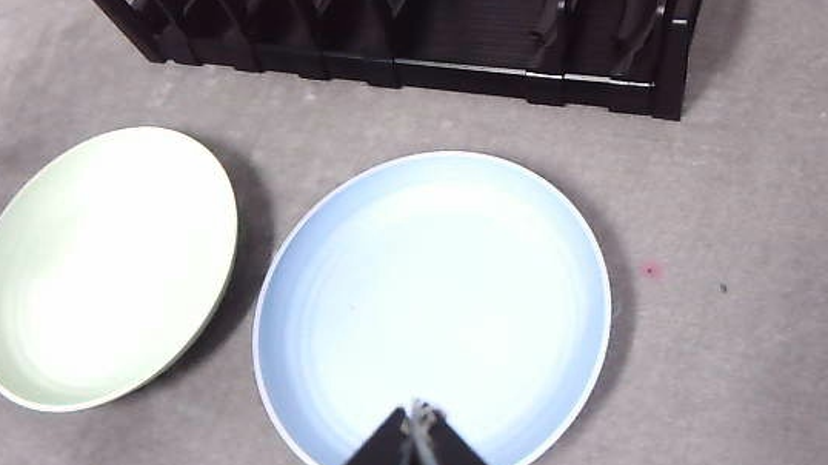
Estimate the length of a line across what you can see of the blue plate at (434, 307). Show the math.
Physical span ~ 19.9 cm
Opposite edges: (254, 314), (611, 314)
Span in the image = 611 - 254 = 357 px
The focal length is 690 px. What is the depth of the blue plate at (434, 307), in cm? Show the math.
Distance from the camera = focal length * physical span / span in the image = 690 * 19.9 / 357 = 38.5 cm
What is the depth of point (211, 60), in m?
0.524
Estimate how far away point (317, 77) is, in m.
0.492
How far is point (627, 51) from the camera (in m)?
0.405
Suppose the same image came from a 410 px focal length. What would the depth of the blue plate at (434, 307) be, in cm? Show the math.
Distance from the camera = focal length * physical span / span in the image = 410 * 19.9 / 357 = 22.9 cm
